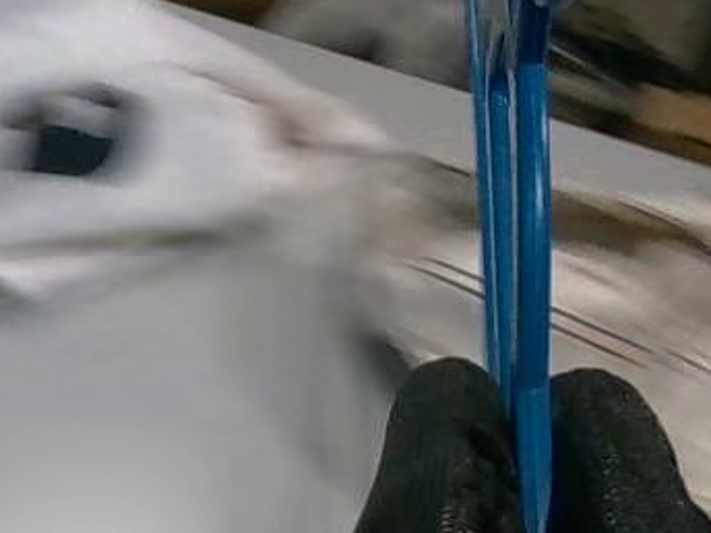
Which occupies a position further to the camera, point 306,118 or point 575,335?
point 306,118

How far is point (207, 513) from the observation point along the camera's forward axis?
0.905 ft

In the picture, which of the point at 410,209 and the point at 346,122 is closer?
the point at 410,209

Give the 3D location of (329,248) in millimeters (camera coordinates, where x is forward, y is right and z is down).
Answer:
(448, -13, -9)

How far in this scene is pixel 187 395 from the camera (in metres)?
0.329

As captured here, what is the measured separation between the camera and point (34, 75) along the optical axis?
15.84 inches

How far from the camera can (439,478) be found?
67 mm

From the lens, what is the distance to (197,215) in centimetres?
41.0

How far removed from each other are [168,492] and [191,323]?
4.05 inches

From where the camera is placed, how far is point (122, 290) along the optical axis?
0.385 m

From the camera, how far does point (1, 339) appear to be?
1.114 ft

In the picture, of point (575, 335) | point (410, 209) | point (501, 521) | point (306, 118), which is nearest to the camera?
point (501, 521)

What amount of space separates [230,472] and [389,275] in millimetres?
102

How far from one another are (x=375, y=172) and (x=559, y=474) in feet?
1.109

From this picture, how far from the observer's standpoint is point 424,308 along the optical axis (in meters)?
0.332

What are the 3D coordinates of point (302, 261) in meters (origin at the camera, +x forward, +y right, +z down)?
(0.434, -0.026, -0.002)

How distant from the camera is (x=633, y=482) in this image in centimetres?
6.7

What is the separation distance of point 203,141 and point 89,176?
5.7 cm

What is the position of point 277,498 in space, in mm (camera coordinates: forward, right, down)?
(286, -27, 79)

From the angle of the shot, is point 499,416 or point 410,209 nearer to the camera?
point 499,416

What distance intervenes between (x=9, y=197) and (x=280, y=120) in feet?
0.633

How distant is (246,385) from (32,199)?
0.400 feet

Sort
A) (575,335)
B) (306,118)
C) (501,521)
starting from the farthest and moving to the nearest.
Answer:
(306,118) → (575,335) → (501,521)
